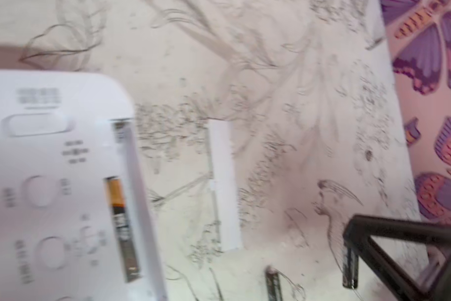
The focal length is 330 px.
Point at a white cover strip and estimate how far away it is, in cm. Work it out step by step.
Location: (224, 187)
Edge pixels: (217, 119), (230, 250)
Apparent span = √((230 − 217)² + (250 − 119)²) = 132 px
True span ≈ 9.6 cm
Depth = focal length × true span / apparent span = 330 × 9.6 / 132 = 24.0 cm
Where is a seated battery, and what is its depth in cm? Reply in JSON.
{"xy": [124, 233], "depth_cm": 14.8}
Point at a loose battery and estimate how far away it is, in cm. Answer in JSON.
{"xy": [275, 297], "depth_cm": 28.2}
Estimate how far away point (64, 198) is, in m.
0.132
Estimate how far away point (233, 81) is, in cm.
28.0
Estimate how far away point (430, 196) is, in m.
0.595
